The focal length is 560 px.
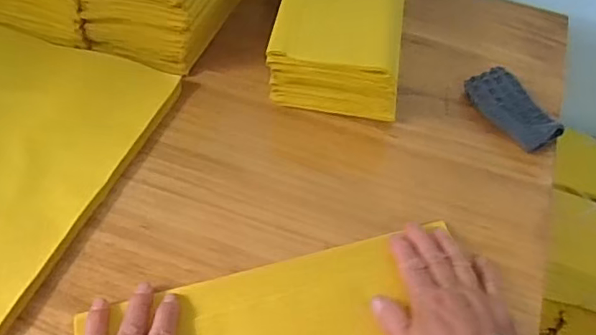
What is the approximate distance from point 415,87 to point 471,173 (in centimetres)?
13.3

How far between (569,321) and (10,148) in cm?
71.9

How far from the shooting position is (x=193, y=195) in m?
0.514

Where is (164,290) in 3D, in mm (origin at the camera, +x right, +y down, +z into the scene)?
(-106, 99, 453)

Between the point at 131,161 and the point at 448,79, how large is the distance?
356mm

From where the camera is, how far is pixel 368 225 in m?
0.500

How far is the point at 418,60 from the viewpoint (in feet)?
2.145

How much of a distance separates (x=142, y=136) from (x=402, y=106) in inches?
10.68

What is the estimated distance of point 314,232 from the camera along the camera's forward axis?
496mm

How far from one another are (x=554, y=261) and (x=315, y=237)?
1.442ft

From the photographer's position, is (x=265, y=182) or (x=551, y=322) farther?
(x=551, y=322)

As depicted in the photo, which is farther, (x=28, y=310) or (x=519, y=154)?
(x=519, y=154)

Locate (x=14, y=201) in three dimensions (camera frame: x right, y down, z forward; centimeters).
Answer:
(-24.3, 2.9, 48.6)

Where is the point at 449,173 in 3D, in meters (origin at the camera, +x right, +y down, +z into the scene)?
(0.146, 0.006, 0.536)

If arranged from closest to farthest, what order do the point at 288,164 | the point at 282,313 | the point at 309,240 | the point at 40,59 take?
1. the point at 282,313
2. the point at 309,240
3. the point at 288,164
4. the point at 40,59

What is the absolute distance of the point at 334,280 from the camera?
0.459 meters

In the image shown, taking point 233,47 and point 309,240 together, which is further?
point 233,47

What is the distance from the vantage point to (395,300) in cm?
44.0

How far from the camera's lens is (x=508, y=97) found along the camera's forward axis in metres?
0.571

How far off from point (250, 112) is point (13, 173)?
22.8 cm

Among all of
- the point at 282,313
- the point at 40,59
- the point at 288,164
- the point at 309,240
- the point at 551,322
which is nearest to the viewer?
the point at 282,313

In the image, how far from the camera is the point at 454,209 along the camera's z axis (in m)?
0.508

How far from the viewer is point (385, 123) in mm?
581
